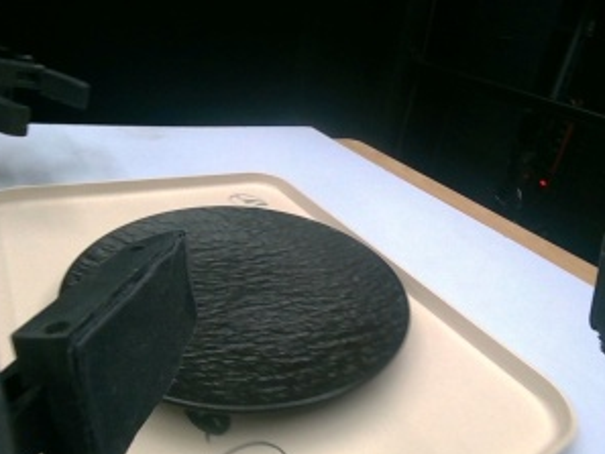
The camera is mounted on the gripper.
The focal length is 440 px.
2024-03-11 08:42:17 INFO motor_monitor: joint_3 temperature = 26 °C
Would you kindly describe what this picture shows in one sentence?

A textured round black plate sits on a cream tray on a white table, with black gripper parts in view and a dark background.

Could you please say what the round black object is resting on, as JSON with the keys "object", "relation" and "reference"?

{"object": "round black plate", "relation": "on", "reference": "cream tray"}

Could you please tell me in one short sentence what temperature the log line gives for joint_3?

The log line gives a temperature of 26 °C for joint_3.

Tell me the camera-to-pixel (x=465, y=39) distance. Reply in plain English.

Around 150 cm.

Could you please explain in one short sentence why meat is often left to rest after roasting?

Resting helps the meat keep more of its juices when it is cut.

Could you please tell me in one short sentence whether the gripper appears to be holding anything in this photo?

The gripper does not appear to be holding anything.

